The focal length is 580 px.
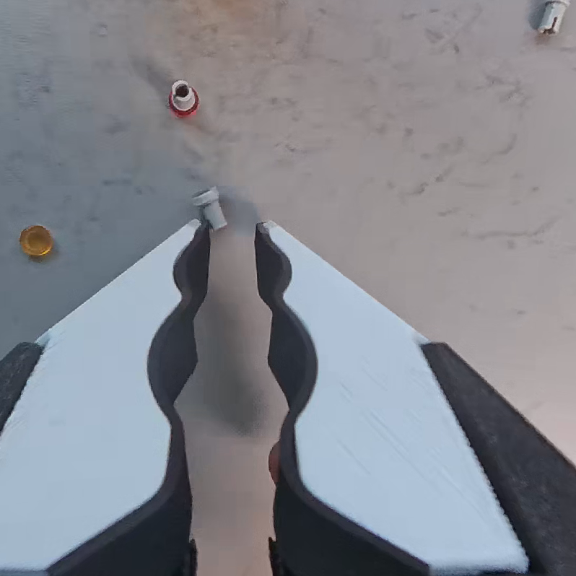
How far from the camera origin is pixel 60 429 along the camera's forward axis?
77 millimetres

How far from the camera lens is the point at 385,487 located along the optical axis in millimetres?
73

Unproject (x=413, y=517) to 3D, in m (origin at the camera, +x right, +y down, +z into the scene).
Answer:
(0.014, 0.027, 0.070)

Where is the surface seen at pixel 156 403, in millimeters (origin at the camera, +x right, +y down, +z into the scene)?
(-20, 17, 83)

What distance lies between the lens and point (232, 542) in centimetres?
15.8

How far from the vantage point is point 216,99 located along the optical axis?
6.07 inches

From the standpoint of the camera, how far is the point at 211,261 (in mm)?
155

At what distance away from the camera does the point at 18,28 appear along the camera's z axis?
0.480ft

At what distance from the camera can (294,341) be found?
10.0 cm

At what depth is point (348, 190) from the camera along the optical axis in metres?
0.16

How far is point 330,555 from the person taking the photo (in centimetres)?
7.2
